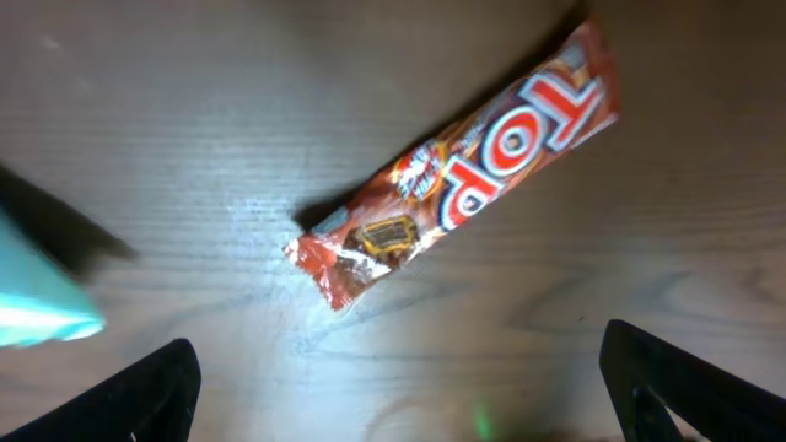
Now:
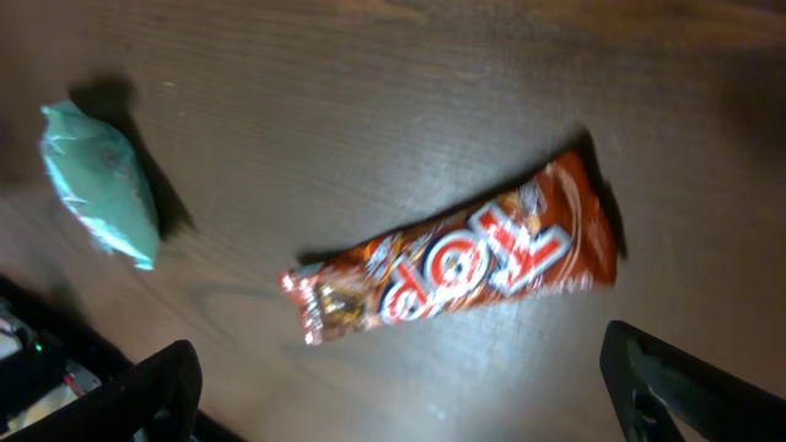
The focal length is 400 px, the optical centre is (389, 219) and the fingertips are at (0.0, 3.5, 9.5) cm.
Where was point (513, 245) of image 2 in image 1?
[564, 103]
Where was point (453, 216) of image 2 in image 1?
[498, 99]
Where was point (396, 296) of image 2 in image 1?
[455, 198]
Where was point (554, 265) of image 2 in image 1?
[595, 109]
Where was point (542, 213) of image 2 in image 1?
[584, 66]
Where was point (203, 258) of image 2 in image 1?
[153, 289]
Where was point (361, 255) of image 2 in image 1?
[388, 180]
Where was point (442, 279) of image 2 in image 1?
[506, 159]
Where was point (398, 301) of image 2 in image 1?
[459, 202]
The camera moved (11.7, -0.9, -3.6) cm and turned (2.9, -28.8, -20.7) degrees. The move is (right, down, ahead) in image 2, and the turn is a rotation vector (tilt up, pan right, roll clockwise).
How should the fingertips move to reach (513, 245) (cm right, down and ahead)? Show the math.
In image 1: (564, 103)
Lens distortion: small
Corrected for the turn = (564, 103) rotated by (-2.9, 28.8, 20.7) degrees = (951, 223)
Shift in x = 951 - 513 = 438 px
Pixels from centre = 951 - 389 = 562 px
Depth = (focal length × move right - pixels from centre × move ahead) / shift = (400 × 11.7 - 562 × (-3.6)) / 438 = (4680 - (-2023.2)) / 438 = 6703.2 / 438 = 15.3 cm
Right of the camera = (x - centre x) × depth / focal length = (513 - 389) × 15.3 / 400 = 4.7 cm
Down from the camera = (y - centre y) × depth / focal length = (245 - 219) × 15.3 / 400 = 1.0 cm
Offset = (right, down, depth) - fingertips = (4.7, 1.0, 15.3) - (0.0, 3.5, 9.5) = (4.7, -2.5, 5.8) cm
Between the fingers? no
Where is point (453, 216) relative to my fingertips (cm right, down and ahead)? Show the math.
In image 1: (498, 99)
Lens distortion: small
Corrected for the turn = (498, 99) rotated by (-2.9, 28.8, 20.7) degrees = (819, 188)
Shift in x = 819 - 453 = 366 px
Pixels from centre = 819 - 389 = 430 px
Depth = (focal length × move right - pixels from centre × move ahead) / shift = (400 × 11.7 - 430 × (-3.6)) / 366 = (4680 - (-1548)) / 366 = 6228 / 366 = 17.0 cm
Right of the camera = (x - centre x) × depth / focal length = (453 - 389) × 17.0 / 400 = 2.7 cm
Down from the camera = (y - centre y) × depth / focal length = (216 - 219) × 17.0 / 400 = -0.1 cm
Offset = (right, down, depth) - fingertips = (2.7, -0.1, 17.0) - (0.0, 3.5, 9.5) = (2.7, -3.6, 7.5) cm
Between the fingers? no
